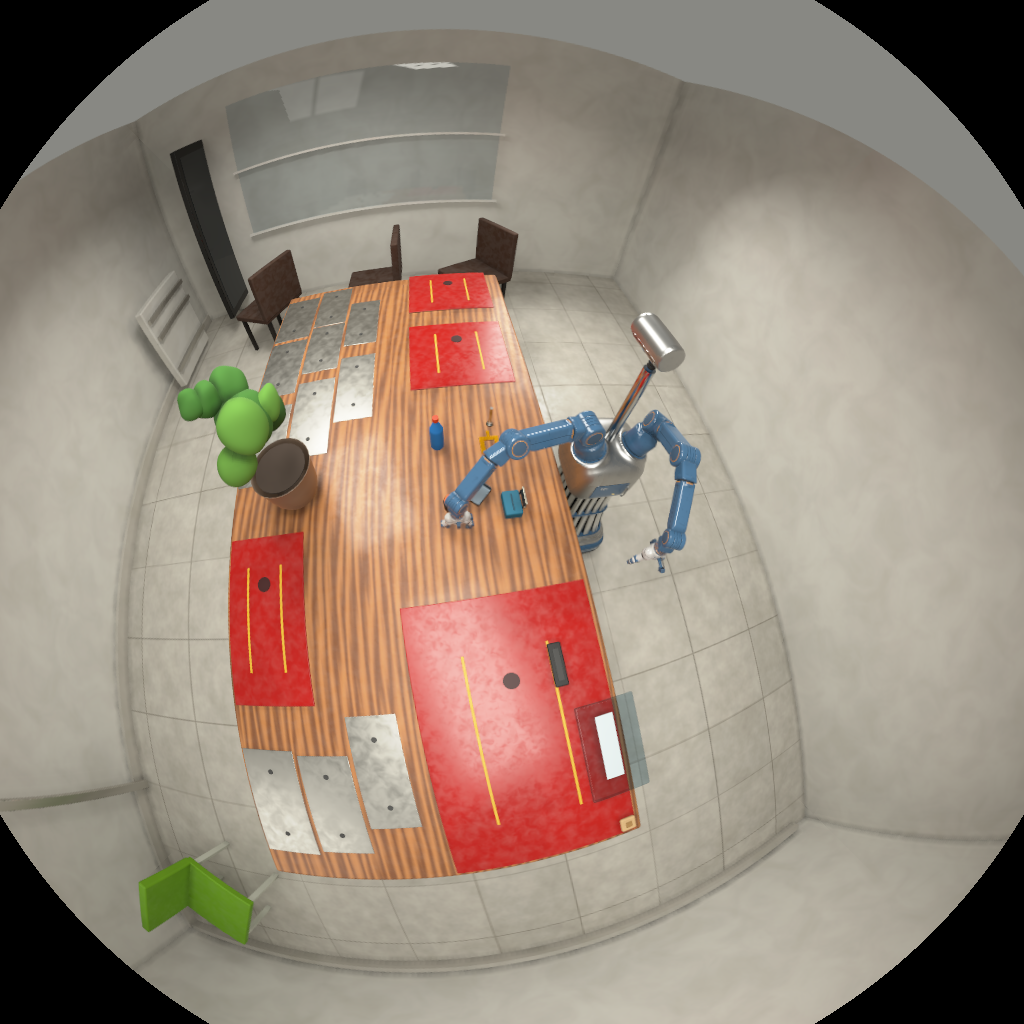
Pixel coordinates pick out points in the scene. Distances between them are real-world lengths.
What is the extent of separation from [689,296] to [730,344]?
0.762 m

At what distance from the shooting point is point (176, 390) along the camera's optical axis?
2.499 metres

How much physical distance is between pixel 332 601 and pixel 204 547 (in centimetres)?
170.1

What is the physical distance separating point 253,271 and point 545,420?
3891 mm

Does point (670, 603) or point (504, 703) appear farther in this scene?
point (670, 603)

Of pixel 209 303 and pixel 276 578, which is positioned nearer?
pixel 276 578

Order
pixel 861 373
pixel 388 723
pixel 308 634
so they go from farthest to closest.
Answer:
pixel 861 373 > pixel 308 634 > pixel 388 723

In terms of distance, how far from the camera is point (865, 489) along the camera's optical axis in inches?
59.77

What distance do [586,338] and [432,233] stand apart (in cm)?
213.9

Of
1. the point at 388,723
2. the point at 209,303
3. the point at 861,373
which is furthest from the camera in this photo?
the point at 209,303

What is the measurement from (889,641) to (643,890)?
240.4 cm

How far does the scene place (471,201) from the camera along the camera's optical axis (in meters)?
2.741

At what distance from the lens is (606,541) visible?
2455mm

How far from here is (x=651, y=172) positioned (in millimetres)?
2552

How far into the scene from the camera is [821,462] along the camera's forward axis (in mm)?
1865

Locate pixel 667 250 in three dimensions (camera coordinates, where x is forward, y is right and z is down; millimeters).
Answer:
(2887, 1675, -2817)

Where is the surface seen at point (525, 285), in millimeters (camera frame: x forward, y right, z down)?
(3671, 160, -2688)

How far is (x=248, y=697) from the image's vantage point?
1.111 meters

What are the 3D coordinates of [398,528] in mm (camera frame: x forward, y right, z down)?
(1535, -503, 73)

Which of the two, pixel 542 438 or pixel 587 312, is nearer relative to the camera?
pixel 542 438

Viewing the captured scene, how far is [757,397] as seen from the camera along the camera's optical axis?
2.371 m

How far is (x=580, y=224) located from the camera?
10.667ft

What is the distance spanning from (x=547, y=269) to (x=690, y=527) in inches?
141.05
